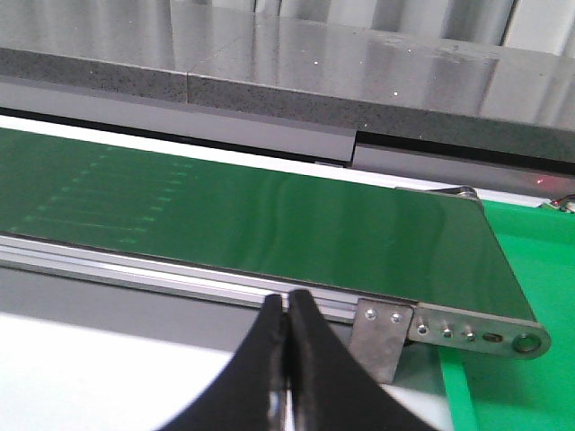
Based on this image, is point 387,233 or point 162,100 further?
point 162,100

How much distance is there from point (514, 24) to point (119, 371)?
42.54 inches

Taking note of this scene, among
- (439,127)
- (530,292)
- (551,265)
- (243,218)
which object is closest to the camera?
(243,218)

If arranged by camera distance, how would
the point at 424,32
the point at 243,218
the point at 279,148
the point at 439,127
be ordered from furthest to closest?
the point at 424,32 > the point at 279,148 > the point at 439,127 > the point at 243,218

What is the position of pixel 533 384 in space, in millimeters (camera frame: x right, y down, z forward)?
(174, 125, 311)

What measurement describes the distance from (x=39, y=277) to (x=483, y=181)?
1.679 feet

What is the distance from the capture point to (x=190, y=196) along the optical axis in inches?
13.80

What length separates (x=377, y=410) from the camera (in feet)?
0.213

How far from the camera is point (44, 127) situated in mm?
584

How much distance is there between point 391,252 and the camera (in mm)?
313

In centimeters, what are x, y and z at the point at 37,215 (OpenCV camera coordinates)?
(-17.0, 0.7, 30.6)

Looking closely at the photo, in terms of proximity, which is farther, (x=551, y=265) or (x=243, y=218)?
(x=551, y=265)

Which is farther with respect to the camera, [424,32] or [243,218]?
[424,32]

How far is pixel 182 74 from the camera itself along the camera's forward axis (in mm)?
541

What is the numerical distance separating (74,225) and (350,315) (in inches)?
7.62

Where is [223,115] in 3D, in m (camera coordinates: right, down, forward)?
(-0.079, -0.116, 0.570)

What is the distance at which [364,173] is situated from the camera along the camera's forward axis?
22.67 inches

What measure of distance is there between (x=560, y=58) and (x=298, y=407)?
114.3cm

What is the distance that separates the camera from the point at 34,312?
324mm

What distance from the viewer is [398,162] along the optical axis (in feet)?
1.901

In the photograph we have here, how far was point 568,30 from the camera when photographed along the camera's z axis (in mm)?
990

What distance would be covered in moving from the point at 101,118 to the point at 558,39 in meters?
0.987

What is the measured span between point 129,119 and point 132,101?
0.088ft
